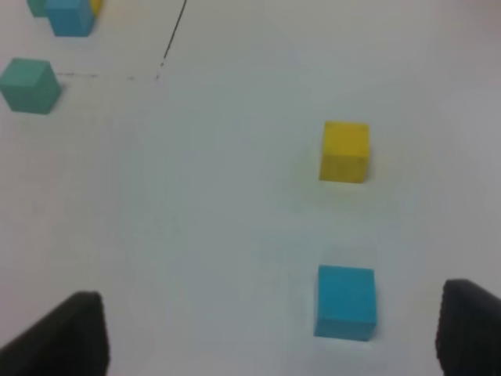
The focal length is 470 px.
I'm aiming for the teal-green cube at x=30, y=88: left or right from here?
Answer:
left
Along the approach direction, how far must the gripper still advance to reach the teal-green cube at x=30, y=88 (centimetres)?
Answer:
37.0 centimetres
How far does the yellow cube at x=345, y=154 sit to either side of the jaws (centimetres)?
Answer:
8.0 centimetres to the right
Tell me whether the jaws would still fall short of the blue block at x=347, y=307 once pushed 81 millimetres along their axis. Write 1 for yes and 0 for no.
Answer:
1
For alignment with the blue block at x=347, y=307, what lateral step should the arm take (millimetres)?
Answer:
63 millimetres to the right
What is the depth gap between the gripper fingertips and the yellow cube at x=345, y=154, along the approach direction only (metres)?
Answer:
0.289 metres
